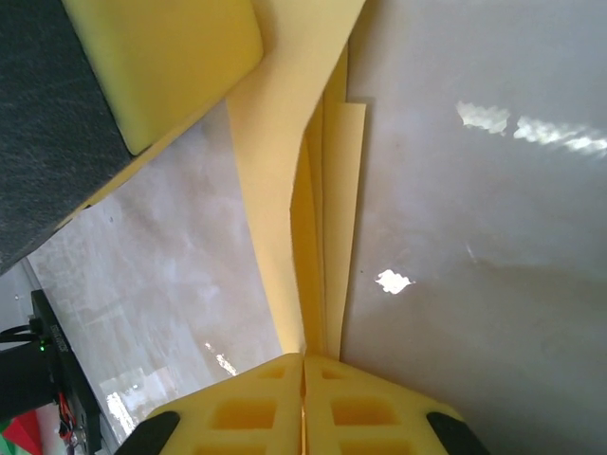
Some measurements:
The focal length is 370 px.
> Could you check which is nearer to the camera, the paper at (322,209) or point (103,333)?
paper at (322,209)
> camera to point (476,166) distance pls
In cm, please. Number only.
6
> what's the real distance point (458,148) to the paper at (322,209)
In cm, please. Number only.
3
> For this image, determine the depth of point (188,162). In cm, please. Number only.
13
